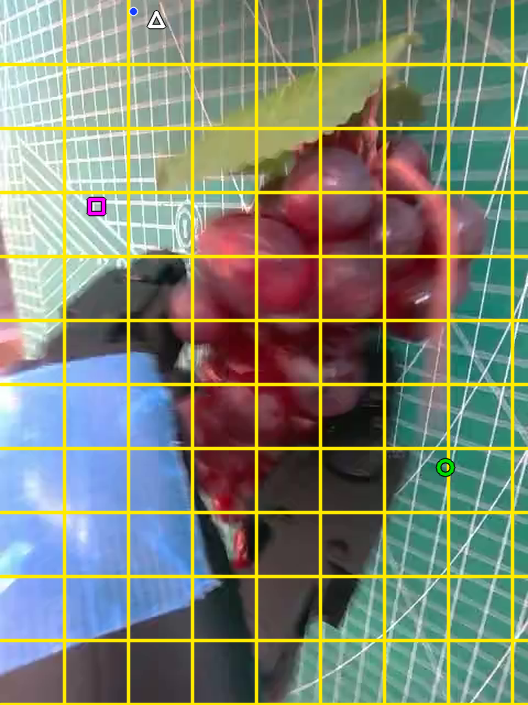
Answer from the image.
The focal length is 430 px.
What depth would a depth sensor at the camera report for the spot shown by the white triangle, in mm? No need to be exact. 163 millimeters
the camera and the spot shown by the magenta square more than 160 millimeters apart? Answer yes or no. yes
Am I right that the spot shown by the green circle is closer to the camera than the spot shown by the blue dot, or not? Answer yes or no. yes
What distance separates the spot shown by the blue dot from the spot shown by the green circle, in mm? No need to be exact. 205 millimeters
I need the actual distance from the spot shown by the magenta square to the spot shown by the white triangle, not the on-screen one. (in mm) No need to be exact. 88 millimeters
